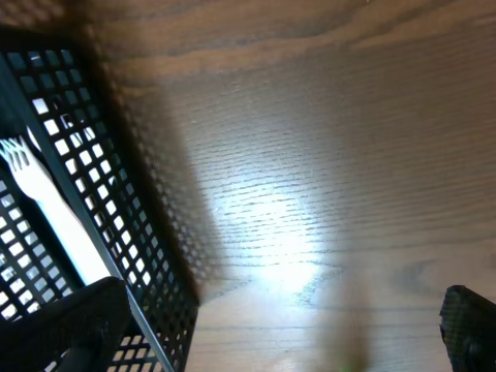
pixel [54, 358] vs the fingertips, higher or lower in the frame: lower
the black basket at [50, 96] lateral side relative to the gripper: left
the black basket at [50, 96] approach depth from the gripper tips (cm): 12.2
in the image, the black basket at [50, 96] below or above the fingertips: above
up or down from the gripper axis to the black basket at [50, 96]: up
